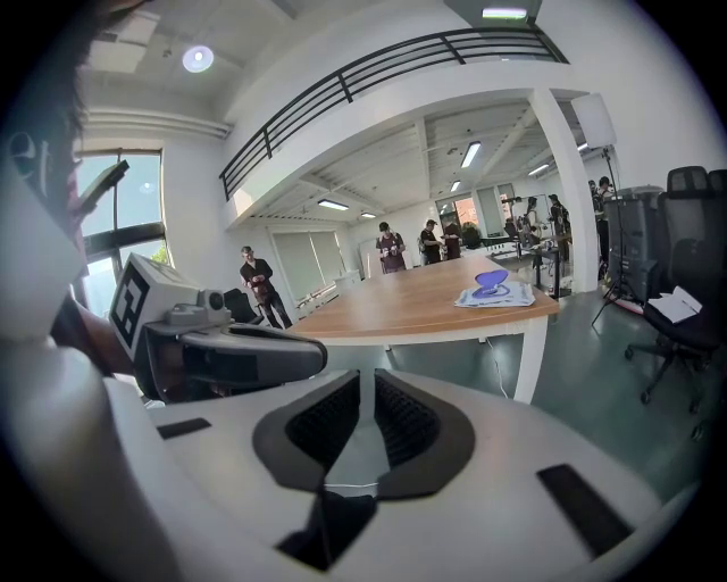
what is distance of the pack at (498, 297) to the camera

16.2 in.

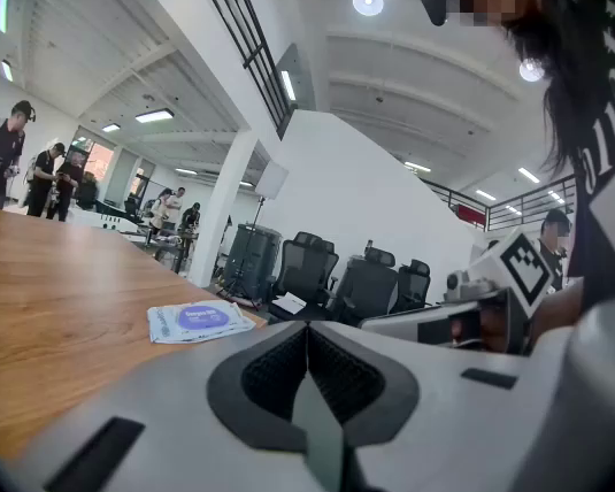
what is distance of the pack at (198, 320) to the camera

12.3 in.

